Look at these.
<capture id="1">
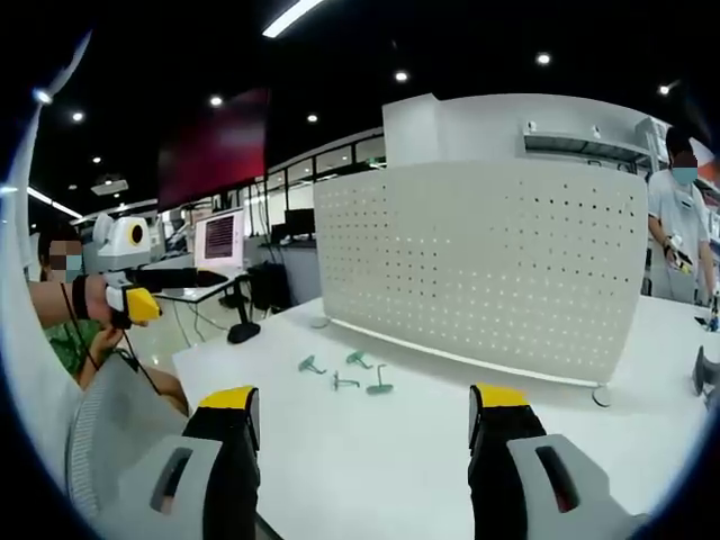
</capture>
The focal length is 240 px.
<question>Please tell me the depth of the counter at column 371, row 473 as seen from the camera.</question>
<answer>21.3 cm.</answer>
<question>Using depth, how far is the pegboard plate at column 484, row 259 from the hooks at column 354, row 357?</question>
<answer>30.3 cm.</answer>
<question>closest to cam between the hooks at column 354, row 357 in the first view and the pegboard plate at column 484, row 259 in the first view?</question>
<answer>The pegboard plate.</answer>
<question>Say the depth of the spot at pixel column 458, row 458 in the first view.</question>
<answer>21.6 cm.</answer>
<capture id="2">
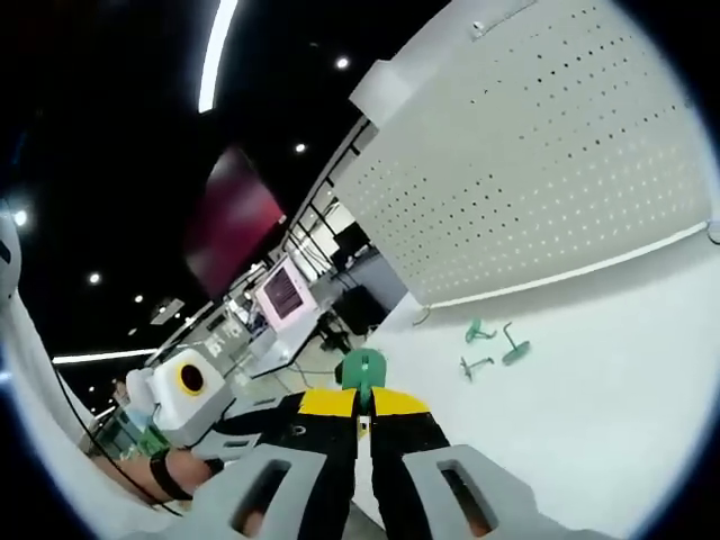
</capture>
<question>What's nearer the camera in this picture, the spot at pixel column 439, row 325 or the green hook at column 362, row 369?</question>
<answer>The green hook at column 362, row 369.</answer>
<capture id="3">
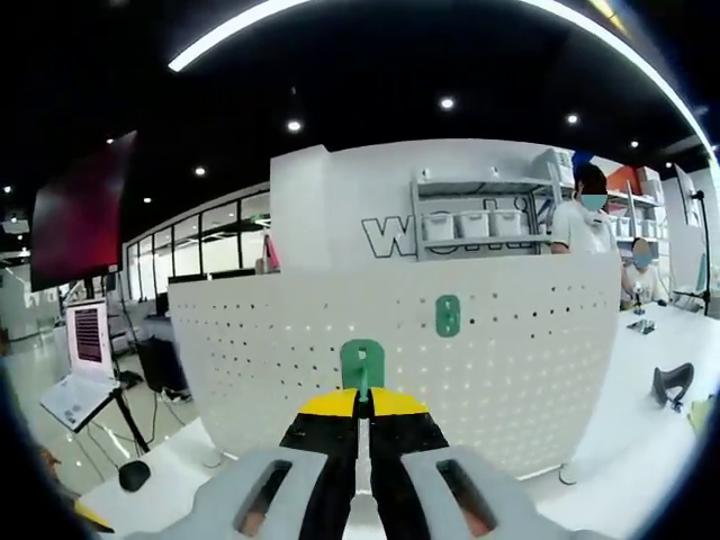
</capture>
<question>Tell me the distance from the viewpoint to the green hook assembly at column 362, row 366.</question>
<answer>12.5 cm.</answer>
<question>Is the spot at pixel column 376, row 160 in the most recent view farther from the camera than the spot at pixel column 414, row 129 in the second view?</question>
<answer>Yes.</answer>
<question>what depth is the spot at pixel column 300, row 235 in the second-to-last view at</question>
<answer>590.1 cm.</answer>
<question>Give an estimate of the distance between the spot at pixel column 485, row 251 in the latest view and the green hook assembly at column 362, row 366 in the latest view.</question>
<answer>260.5 cm.</answer>
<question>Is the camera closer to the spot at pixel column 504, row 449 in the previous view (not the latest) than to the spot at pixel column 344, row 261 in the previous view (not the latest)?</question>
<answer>Yes.</answer>
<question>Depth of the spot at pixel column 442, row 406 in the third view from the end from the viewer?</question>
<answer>31.5 cm.</answer>
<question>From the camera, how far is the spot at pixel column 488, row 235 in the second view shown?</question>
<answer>35.6 cm.</answer>
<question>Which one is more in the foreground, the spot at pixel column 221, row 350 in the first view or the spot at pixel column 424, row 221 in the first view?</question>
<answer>The spot at pixel column 424, row 221 in the first view.</answer>
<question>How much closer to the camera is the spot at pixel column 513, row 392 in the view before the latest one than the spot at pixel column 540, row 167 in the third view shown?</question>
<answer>175.4 cm.</answer>
